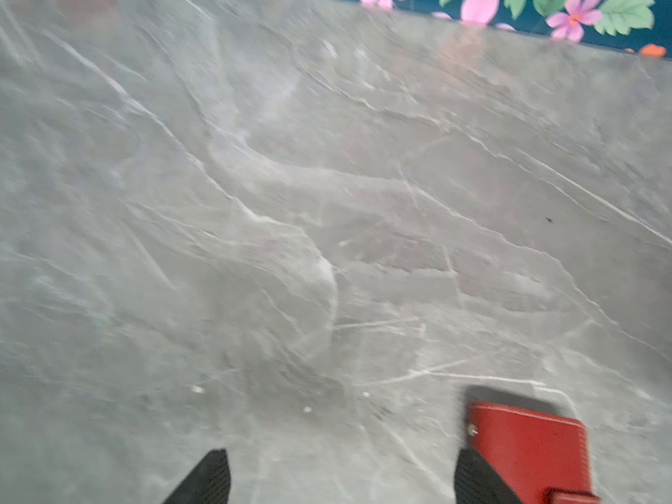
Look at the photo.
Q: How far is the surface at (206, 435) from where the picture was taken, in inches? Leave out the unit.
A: 7.9
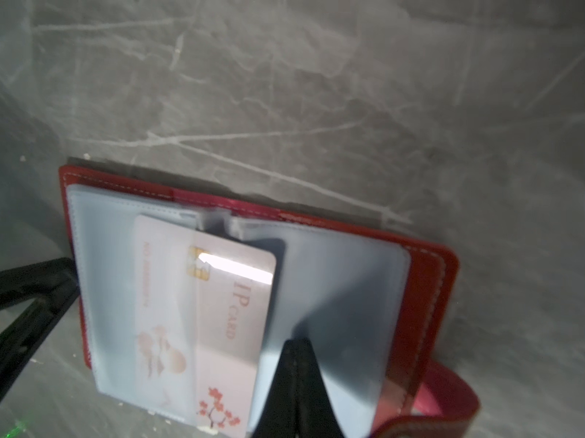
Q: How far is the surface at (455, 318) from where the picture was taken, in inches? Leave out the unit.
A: 3.2
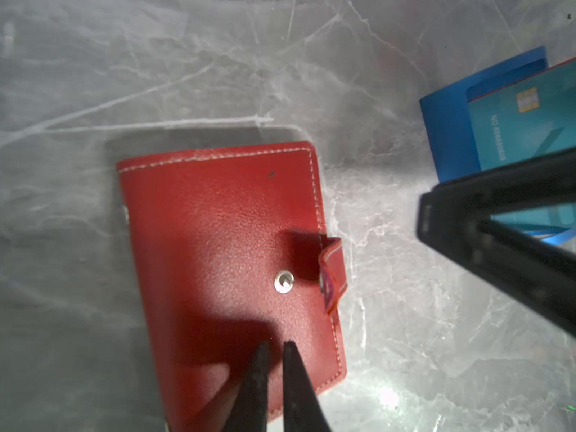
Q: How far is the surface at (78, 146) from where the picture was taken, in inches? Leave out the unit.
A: 3.2
